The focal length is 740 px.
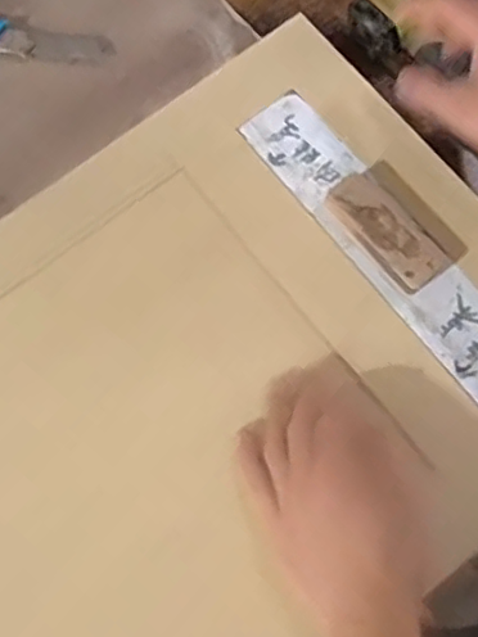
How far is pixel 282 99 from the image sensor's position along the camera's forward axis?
1.879 ft

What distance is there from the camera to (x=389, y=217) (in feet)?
1.754

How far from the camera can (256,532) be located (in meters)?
0.501

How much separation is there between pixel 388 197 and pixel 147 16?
0.260 meters

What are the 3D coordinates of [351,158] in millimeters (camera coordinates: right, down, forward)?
(86, -123, 563)

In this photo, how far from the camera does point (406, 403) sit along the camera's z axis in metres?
0.517

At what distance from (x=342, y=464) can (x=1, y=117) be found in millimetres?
383

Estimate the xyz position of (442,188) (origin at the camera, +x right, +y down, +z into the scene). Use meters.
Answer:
(0.153, -0.098, 0.552)

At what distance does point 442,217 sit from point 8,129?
352 millimetres

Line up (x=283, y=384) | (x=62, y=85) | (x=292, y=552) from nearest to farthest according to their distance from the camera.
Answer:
(x=292, y=552), (x=283, y=384), (x=62, y=85)

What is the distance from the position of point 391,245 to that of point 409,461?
0.152m

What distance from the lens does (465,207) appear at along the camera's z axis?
549 millimetres

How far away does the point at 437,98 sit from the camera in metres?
0.461

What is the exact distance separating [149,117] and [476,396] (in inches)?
12.77

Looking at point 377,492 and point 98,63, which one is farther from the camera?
point 98,63

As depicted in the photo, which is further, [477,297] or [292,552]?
[477,297]

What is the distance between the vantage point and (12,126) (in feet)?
1.956

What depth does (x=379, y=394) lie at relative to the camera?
517 mm

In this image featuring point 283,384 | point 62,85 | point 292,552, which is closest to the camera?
point 292,552

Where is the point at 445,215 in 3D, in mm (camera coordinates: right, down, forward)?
(154, -77, 549)

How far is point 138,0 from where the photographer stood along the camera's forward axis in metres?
0.616

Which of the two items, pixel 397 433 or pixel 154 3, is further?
pixel 154 3

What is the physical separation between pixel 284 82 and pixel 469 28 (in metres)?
0.165
